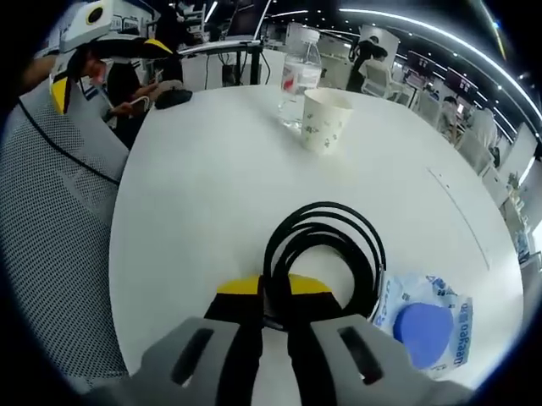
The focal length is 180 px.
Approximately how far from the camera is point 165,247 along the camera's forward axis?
14.0 cm

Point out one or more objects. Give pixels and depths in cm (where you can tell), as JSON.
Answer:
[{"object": "coiled black cable", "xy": [325, 245]}, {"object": "grey mesh-backed office chair", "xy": [60, 211]}, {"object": "round white table", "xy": [203, 194], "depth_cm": 18.4}]

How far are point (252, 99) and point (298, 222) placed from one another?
0.342 meters

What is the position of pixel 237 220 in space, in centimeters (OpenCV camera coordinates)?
(-3.5, 2.0, 16.9)

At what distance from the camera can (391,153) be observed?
0.977 feet

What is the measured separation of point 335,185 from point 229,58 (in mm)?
1786

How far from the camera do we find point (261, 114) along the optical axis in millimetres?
320

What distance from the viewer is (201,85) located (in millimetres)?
1398

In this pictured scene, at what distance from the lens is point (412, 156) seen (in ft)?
1.020

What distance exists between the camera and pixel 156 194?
177 mm

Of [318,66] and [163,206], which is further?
[318,66]

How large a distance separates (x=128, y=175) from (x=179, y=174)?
8.9 cm

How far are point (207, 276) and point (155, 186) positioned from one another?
0.431ft

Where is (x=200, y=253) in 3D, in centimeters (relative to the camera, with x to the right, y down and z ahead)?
(-6.5, 4.8, 14.3)

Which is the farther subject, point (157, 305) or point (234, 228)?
point (234, 228)

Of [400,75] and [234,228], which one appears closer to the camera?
[234,228]

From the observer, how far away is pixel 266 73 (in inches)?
61.66

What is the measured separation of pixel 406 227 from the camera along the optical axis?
0.184 m
